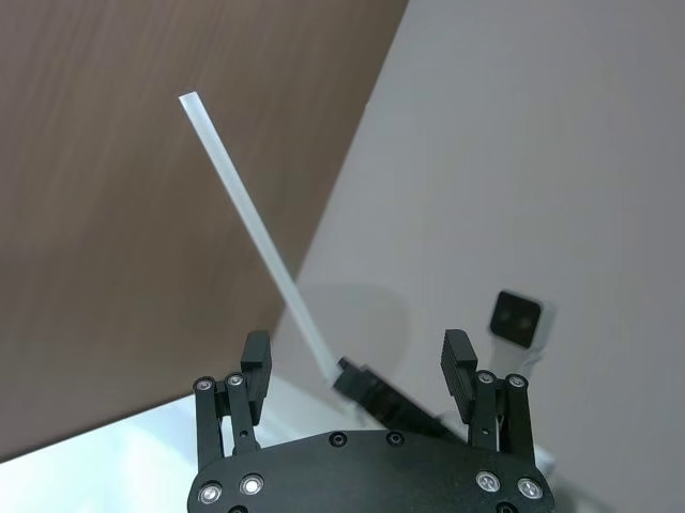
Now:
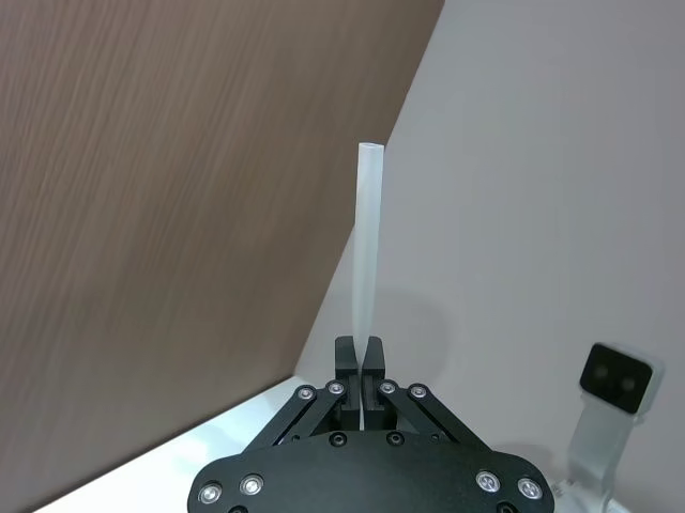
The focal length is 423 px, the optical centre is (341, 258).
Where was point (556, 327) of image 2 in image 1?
hidden
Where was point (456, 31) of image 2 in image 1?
[409, 43]
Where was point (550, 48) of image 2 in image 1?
[492, 58]
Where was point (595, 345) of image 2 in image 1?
[501, 293]
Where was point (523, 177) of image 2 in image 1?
[471, 175]
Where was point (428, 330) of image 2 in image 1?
[387, 322]
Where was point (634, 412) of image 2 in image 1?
[528, 346]
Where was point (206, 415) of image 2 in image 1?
[167, 397]
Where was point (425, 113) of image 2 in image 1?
[382, 118]
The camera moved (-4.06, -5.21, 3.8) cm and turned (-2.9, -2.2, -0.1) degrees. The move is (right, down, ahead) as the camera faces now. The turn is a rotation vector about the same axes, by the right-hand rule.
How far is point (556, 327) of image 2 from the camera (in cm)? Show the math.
Same point in image 1: hidden, so can't triangulate
Depth by eye ~ 69.0 cm
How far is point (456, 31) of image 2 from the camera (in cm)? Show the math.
Same point in image 1: (409, 43)
Lens distortion: small
Without the rotation = (409, 43) rotated by (2.9, 2.2, 0.1) degrees = (428, 14)
Disparity in x = 428 - 456 = -28 px
Pixels from centre = 428 - 341 = 87 px
Depth = (focal length * move right - pixels from centre * move ahead) / disparity = (423 * (-4.06) - 87 * 3.8) / (-28) = (-1717.38 - 330.6) / (-28) = -2047.98 / (-28) = 73.1 cm
